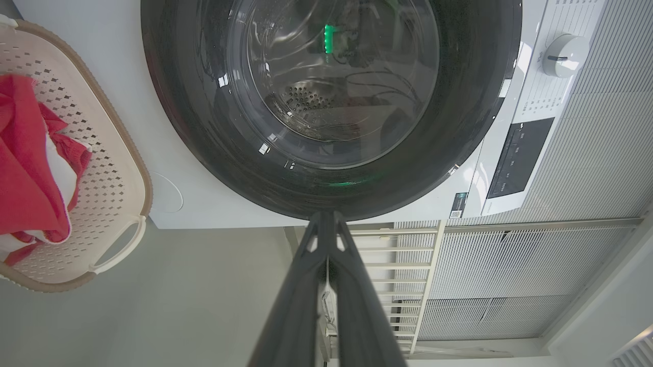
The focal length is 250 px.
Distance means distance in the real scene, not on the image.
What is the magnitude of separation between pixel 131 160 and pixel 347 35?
365 millimetres

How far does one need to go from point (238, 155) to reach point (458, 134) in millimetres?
316

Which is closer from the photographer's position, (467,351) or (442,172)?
(442,172)

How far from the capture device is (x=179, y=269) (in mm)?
627

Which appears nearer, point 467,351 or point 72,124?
point 72,124

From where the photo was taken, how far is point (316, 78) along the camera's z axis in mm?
366

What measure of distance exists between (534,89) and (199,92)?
46.1 cm

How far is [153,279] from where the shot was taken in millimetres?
535

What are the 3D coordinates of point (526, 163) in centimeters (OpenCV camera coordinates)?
(34.6, -2.3, 42.5)

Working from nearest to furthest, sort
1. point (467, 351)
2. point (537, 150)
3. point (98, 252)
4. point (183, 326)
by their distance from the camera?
point (98, 252)
point (537, 150)
point (183, 326)
point (467, 351)

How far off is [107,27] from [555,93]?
627mm

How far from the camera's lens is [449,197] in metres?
0.45

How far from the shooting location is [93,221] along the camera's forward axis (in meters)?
0.35

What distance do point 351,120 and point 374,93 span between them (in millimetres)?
53

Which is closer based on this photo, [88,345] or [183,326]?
[88,345]

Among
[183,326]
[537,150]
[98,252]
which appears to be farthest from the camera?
[183,326]

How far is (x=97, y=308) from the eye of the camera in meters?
0.40

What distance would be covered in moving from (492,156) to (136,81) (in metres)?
0.56

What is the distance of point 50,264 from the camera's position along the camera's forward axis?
28.8cm

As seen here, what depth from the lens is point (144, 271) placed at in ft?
1.68

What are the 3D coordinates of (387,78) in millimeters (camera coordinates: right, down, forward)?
(84, -137, 346)

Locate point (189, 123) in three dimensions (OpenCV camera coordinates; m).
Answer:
(-0.189, -0.073, 0.339)

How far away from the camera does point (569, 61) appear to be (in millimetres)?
309
